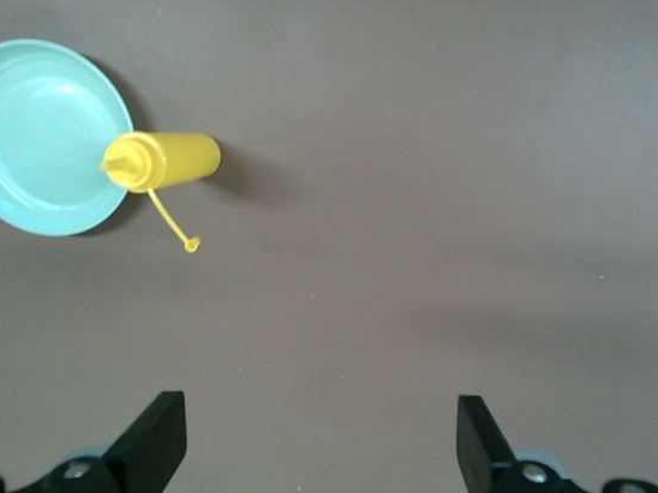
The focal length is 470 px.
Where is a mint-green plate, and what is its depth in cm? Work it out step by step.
Position in the image: (47, 113)
Edges: (50, 42), (50, 234)
Size in pixels = 234 - 42 = 192 px
True size ≈ 19.8 cm
Distance from the camera = focal length × true size / size in pixels = 470 × 19.8 / 192 = 48.5 cm
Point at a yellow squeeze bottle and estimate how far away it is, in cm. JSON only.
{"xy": [143, 162], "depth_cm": 35.2}
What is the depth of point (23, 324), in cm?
55.5
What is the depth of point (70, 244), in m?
0.528
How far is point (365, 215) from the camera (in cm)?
50.3
